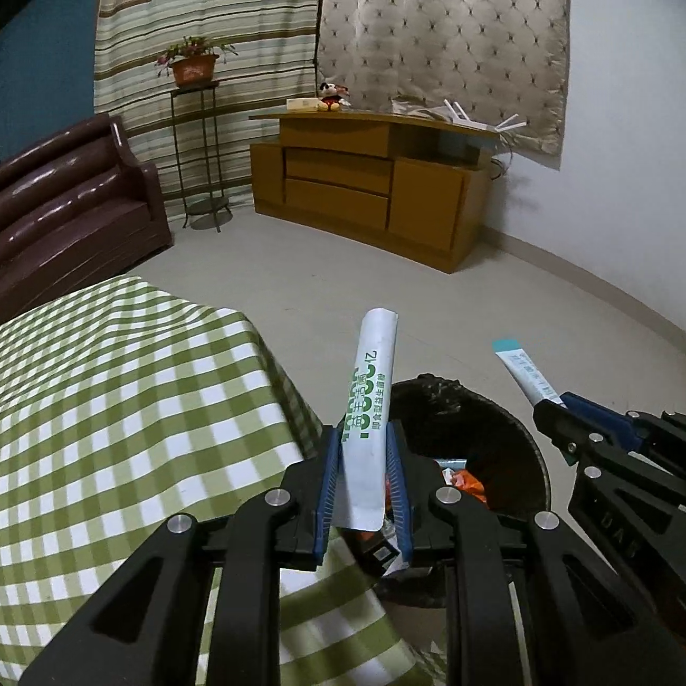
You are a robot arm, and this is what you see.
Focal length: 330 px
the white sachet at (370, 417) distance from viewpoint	13 cm
